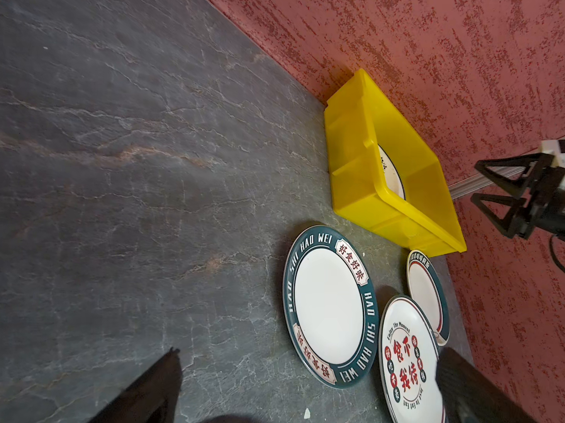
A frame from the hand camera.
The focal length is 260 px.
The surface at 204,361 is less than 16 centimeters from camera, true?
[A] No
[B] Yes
A
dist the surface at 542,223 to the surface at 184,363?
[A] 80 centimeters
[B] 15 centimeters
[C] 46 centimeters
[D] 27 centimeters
C
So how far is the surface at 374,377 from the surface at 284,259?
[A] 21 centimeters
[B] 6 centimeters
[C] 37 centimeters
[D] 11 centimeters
A
